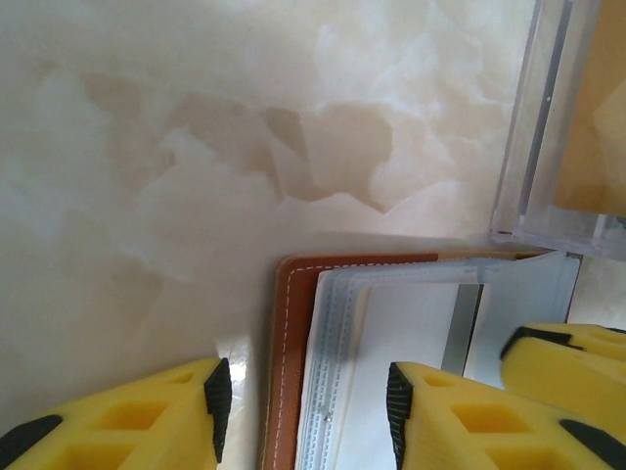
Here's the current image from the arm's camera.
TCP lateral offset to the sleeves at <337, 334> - 0.8 cm to the right.
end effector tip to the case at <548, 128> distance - 13.4 cm.
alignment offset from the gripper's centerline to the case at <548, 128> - 9.3 cm to the right, then 4.5 cm up.
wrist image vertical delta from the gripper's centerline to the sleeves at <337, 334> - 0.3 cm up.
